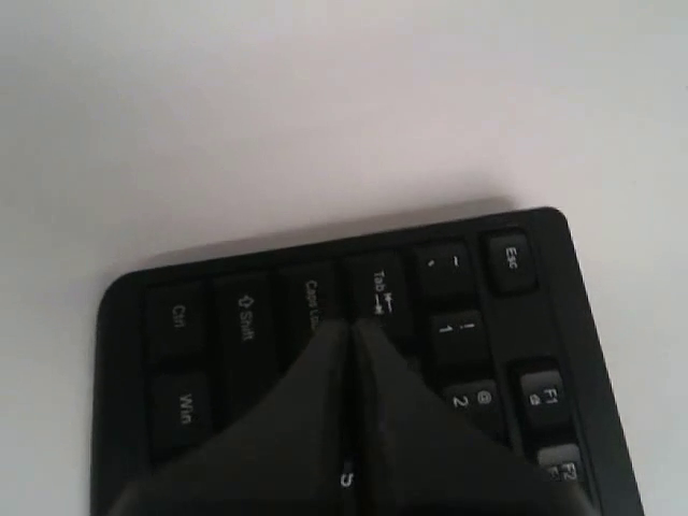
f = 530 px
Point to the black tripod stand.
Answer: I can't answer that: there isn't a black tripod stand in the photo.
Would you say the spot at (71, 357) sits under 10 cm away from the camera? Write 1 for yes and 0 for no.
Answer: 0
Tell me the distance from the camera to the keyboard near (245, 320).
Answer: 14.7 cm
If you measured straight from the spot at (565, 209) to the spot at (648, 446) with a ruler, what would you get?
Answer: 7.5 cm
